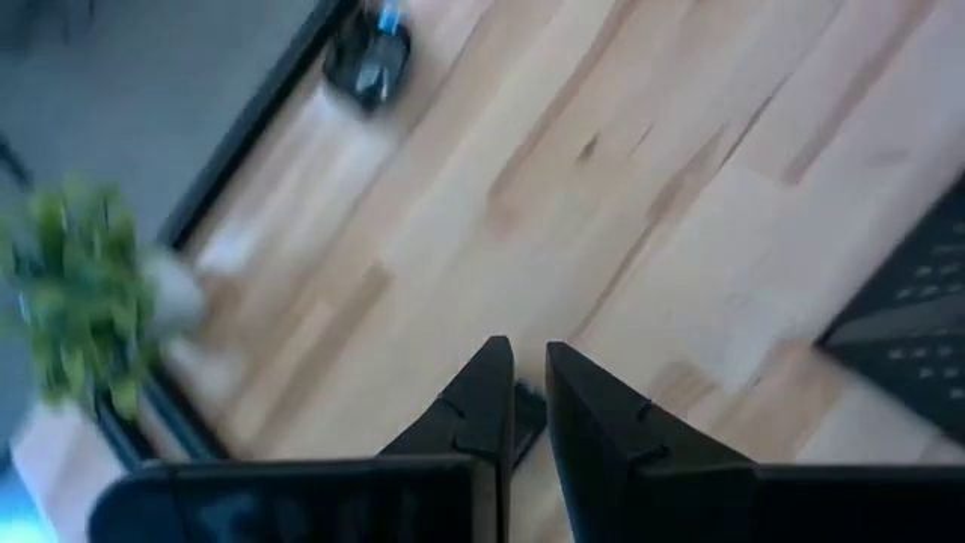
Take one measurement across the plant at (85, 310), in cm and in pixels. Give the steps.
True span ≈ 16.1 cm
Endpoints: (54, 192), (108, 393)
Span in pixels = √((108 - 54)² + (393 - 192)²) = 208 px
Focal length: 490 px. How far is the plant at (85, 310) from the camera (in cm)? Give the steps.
Distance from the camera = focal length × true span / span in pixels = 490 × 16.1 / 208 = 37.9 cm
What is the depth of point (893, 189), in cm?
28.8
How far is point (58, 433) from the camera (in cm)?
48.0
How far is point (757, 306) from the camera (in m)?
0.30
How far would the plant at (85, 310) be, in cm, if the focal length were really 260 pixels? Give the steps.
Distance from the camera = focal length × true span / span in pixels = 260 × 16.1 / 208 = 20.1 cm
